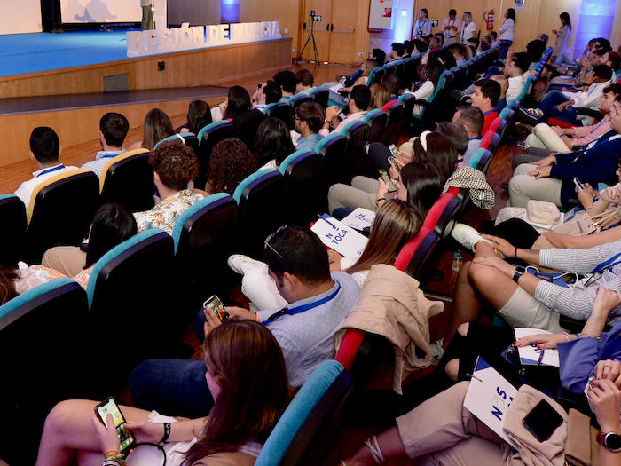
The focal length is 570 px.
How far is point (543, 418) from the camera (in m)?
1.425
